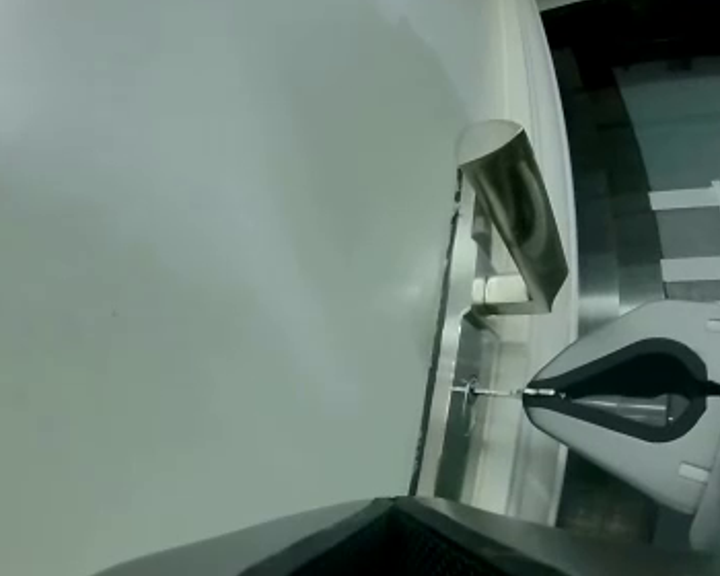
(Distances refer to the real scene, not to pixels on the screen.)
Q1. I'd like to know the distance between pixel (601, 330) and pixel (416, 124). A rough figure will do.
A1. roughly 16 centimetres

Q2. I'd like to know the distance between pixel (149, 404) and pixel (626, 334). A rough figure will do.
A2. roughly 19 centimetres

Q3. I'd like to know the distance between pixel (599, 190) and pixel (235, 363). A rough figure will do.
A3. roughly 74 centimetres

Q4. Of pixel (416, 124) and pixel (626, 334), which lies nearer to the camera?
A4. pixel (626, 334)

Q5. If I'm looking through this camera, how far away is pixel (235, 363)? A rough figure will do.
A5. roughly 9 centimetres

